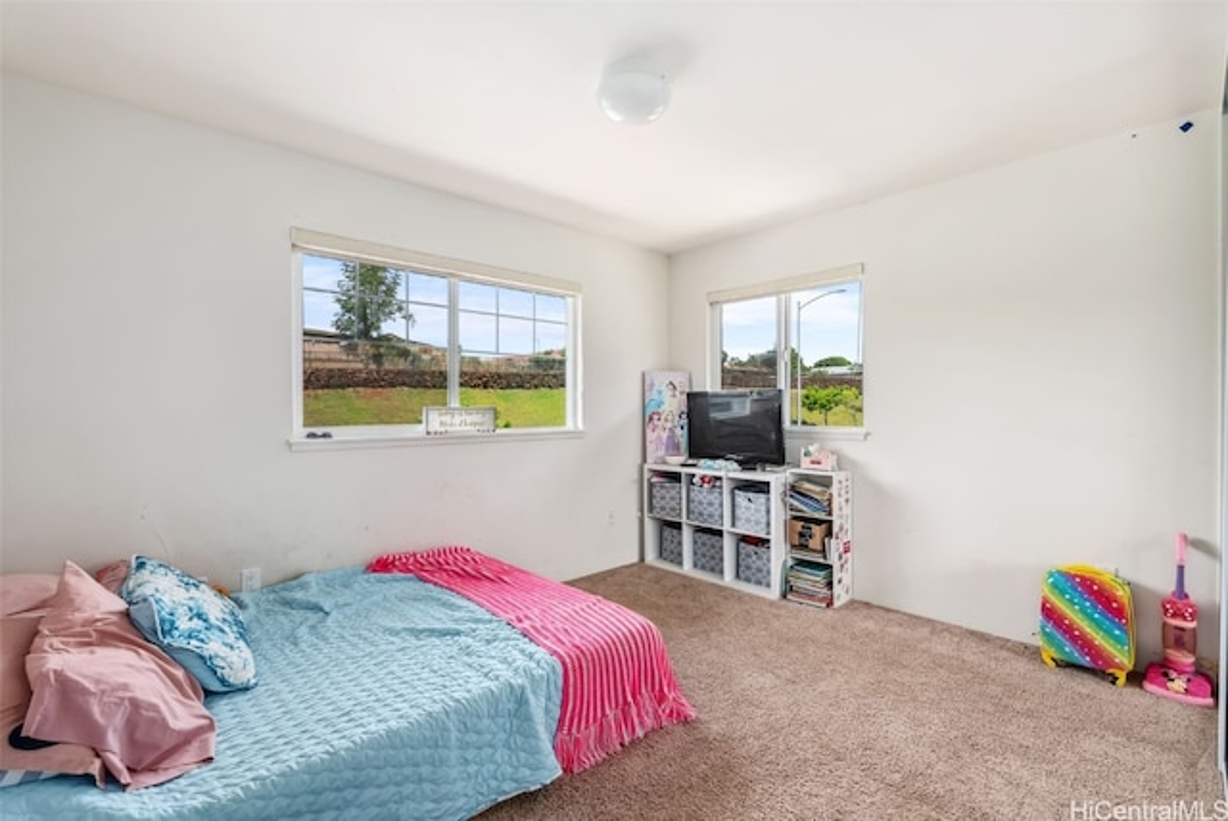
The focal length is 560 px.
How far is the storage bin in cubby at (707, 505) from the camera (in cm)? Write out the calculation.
Edges: (705, 486), (705, 524)
Real size ≈ 26.7 cm
Size in pixels = 524 - 486 = 38 px
Depth = focal length * real size / size in pixels = 560 * 26.7 / 38 = 393.5 cm
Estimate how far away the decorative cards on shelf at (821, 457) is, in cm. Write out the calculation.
Edges: (799, 459), (838, 459)
Real size ≈ 24.6 cm
Size in pixels = 838 - 799 = 39 px
Depth = focal length * real size / size in pixels = 560 * 24.6 / 39 = 353.2 cm
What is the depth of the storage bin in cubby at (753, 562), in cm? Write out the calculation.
Edges: (754, 538), (754, 585)
Real size ≈ 31.1 cm
Size in pixels = 585 - 538 = 47 px
Depth = focal length * real size / size in pixels = 560 * 31.1 / 47 = 370.6 cm
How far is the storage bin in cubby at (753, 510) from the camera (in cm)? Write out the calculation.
Edges: (751, 485), (751, 533)
Real size ≈ 31.1 cm
Size in pixels = 533 - 485 = 48 px
Depth = focal length * real size / size in pixels = 560 * 31.1 / 48 = 362.8 cm
